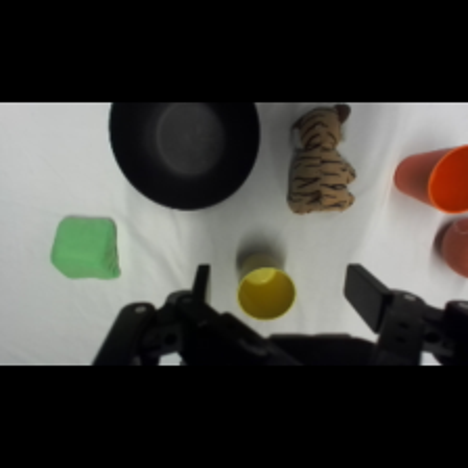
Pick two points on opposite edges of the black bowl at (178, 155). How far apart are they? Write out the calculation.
Real size: about 16.5 cm
Opposite edges: (115, 156), (255, 156)
Apparent size = 255 - 115 = 140 px
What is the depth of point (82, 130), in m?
0.351
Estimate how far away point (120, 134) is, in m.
0.295
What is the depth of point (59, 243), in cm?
36.2
